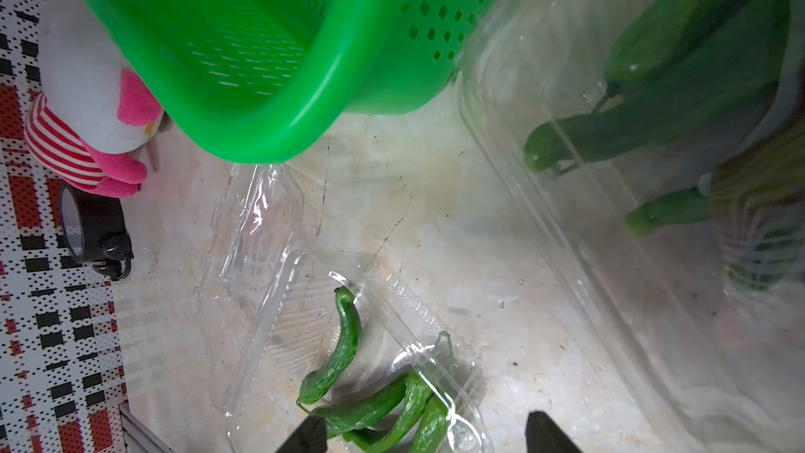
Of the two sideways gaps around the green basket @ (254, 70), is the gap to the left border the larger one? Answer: No
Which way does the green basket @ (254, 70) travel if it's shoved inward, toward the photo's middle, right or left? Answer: Right
